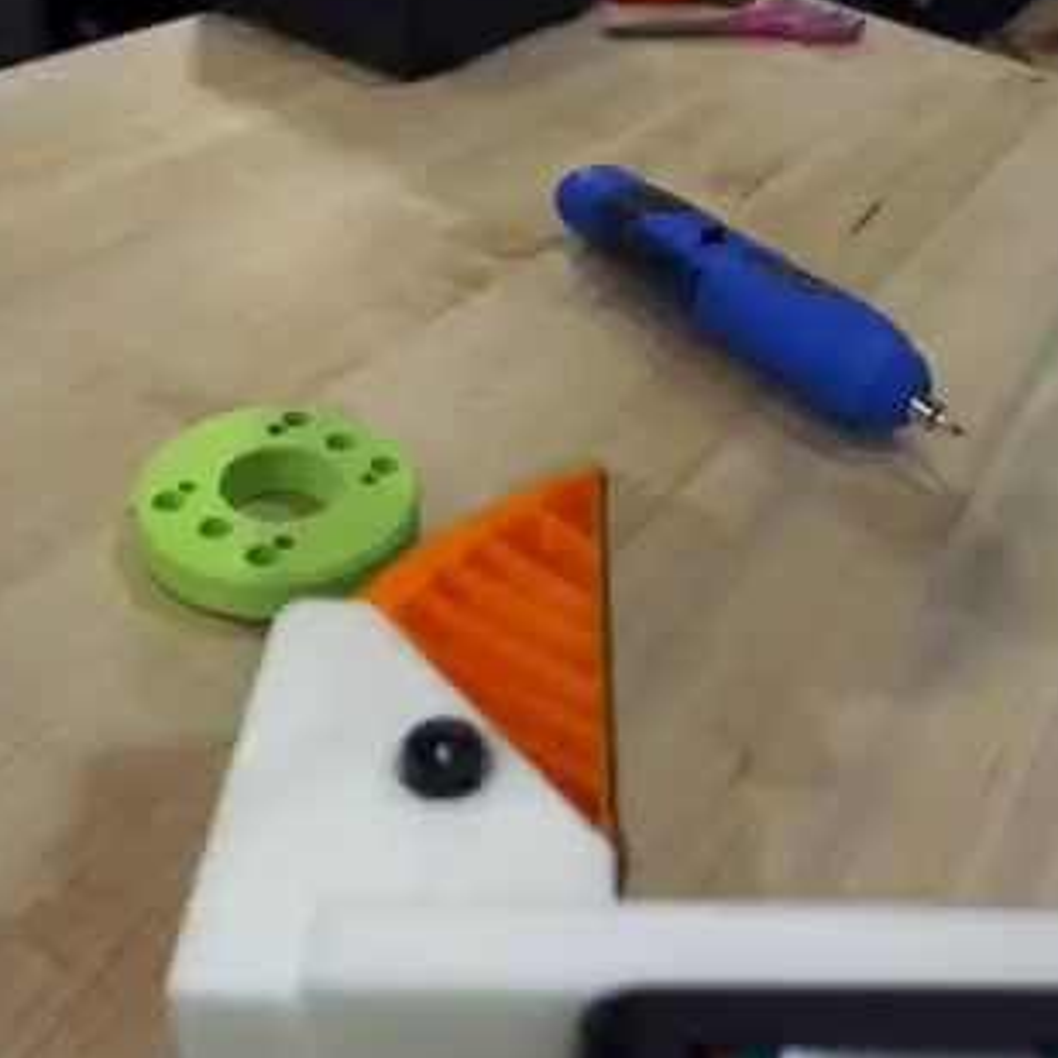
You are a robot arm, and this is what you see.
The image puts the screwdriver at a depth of 50.4 cm.
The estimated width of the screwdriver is 4.3 cm.
